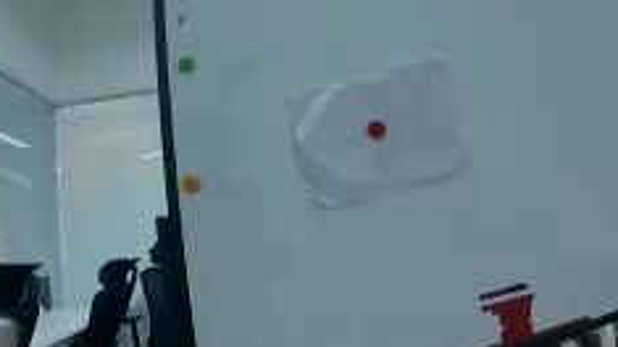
width (the paper): 199 millimeters.
distance the paper located at column 401, row 153 to the whiteboard located at column 550, row 203: 300 millimeters.
